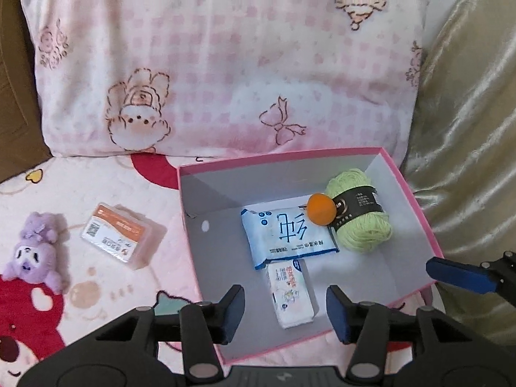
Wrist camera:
**Question:** If the image's left-right axis were kept as is, which side of the green yarn ball would the blue-and-white packet seen at <278, 234> be on: right or left?
**Answer:** Left.

**Question:** Suppose the blue-and-white packet seen at <278, 234> stays put and the green yarn ball gets nudged away from it. Seen from the camera, does the green yarn ball slide right or left?
**Answer:** Right.

